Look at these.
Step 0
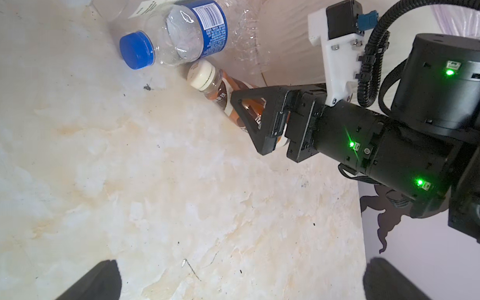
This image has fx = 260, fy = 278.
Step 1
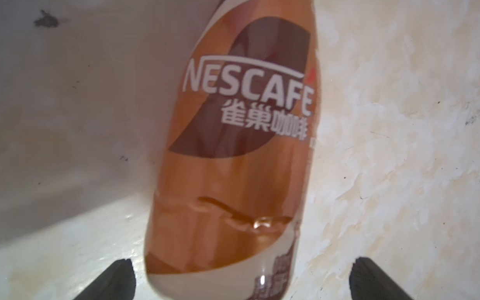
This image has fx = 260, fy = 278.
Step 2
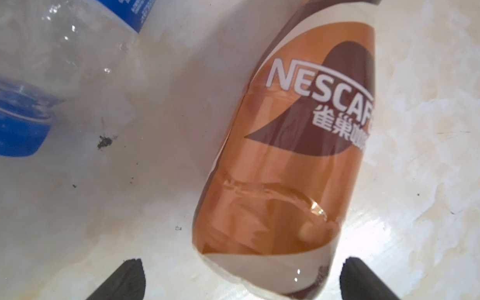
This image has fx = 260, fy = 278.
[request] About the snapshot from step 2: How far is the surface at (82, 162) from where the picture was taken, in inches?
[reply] ~6 inches
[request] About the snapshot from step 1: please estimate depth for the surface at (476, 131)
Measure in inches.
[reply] ~10 inches
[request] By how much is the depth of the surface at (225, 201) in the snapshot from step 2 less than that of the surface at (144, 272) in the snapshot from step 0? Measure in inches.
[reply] 7 inches
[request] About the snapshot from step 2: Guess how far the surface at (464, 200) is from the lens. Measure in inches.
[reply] ~6 inches
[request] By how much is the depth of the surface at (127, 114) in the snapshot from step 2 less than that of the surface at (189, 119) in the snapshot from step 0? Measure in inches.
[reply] 7 inches
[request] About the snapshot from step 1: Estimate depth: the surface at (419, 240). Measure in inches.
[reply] ~10 inches
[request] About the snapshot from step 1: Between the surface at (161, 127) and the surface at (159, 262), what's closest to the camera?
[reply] the surface at (159, 262)
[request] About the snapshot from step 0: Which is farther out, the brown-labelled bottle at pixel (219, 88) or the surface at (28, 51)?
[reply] the brown-labelled bottle at pixel (219, 88)
